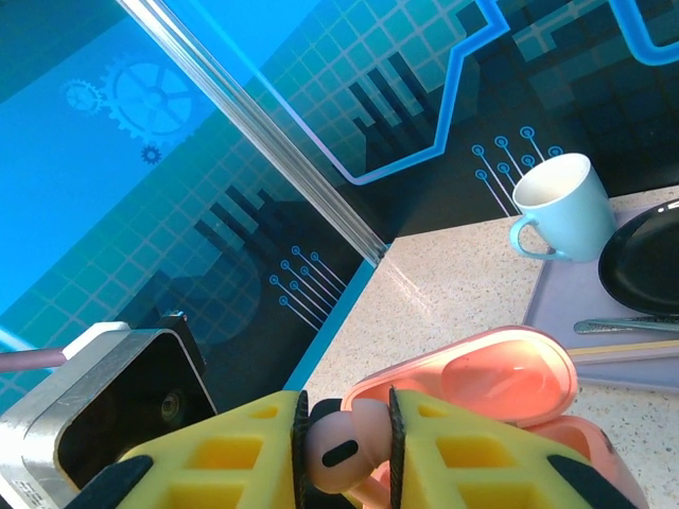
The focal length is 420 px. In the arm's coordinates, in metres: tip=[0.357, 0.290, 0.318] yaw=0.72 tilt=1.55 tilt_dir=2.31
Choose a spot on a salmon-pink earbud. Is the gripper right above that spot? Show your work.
Salmon-pink earbud: pixel (347, 444)
Going straight down, the gripper lands at: (347, 412)
Gap right in the image ≈ 0.002 m
Gap up in the image ≈ -0.010 m
Image right, in the arm's axes = (cos(yaw), sin(yaw)) = (cos(0.72), sin(0.72)) = (0.752, 0.659)
Image up, in the arm's axes = (-sin(yaw), cos(yaw)) = (-0.659, 0.752)
Move = gap right × image right + gap up × image up = 0.002 × (0.752, 0.659) + (-0.010) × (-0.659, 0.752) = (0.008, -0.006) m
Target = tip + move = (0.357, 0.290) + (0.008, -0.006) = (0.365, 0.284) m
Length of the move = √(0.008² + (-0.006)²) = 0.010 m
Lined up (within 0.02 m)? 0.010 < 0.02, so yes
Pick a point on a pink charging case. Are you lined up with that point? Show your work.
Pink charging case: pixel (510, 375)
Going straight down, the gripper lands at: (347, 412)
Gap right in the image ≈ 0.032 m
Gap up in the image ≈ 0.005 m
Image right, in the arm's axes = (cos(yaw), sin(yaw)) = (cos(0.72), sin(0.72)) = (0.752, 0.659)
Image up, in the arm's axes = (-sin(yaw), cos(yaw)) = (-0.659, 0.752)
Move = gap right × image right + gap up × image up = 0.032 × (0.752, 0.659) + 0.005 × (-0.659, 0.752) = (0.021, 0.025) m
Target = tip + move = (0.357, 0.290) + (0.021, 0.025) = (0.378, 0.315) m
Length of the move = √(0.021² + 0.025²) = 0.033 m
Lined up (within 0.02 m)? 0.033 ≥ 0.02, so no
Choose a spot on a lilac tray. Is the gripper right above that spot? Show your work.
Lilac tray: pixel (569, 294)
Going straight down, the gripper lands at: (347, 412)
Gap right in the image ≈ 0.077 m
Gap up in the image ≈ 0.321 m
Image right, in the arm's axes = (cos(yaw), sin(yaw)) = (cos(0.72), sin(0.72)) = (0.752, 0.659)
Image up, in the arm's axes = (-sin(yaw), cos(yaw)) = (-0.659, 0.752)
Move = gap right × image right + gap up × image up = 0.077 × (0.752, 0.659) + 0.321 × (-0.659, 0.752) = (-0.154, 0.292) m
Target = tip + move = (0.357, 0.290) + (-0.154, 0.292) = (0.203, 0.582) m
Length of the move = √((-0.154)² + 0.292²) = 0.330 m
Lined up (within 0.02 m)? 0.330 ≥ 0.02, so no
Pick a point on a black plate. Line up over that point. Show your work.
Black plate: pixel (640, 257)
Going straight down, the gripper lands at: (347, 412)
Gap right in the image ≈ 0.150 m
Gap up in the image ≈ 0.303 m
Image right, in the arm's axes = (cos(yaw), sin(yaw)) = (cos(0.72), sin(0.72)) = (0.752, 0.659)
Image up, in the arm's axes = (-sin(yaw), cos(yaw)) = (-0.659, 0.752)
Move = gap right × image right + gap up × image up = 0.150 × (0.752, 0.659) + 0.303 × (-0.659, 0.752) = (-0.087, 0.327) m
Target = tip + move = (0.357, 0.290) + (-0.087, 0.327) = (0.270, 0.617) m
Length of the move = √((-0.087)² + 0.327²) = 0.338 m
Lined up to begin with (within 0.02 m)? 0.338 ≥ 0.02, so no
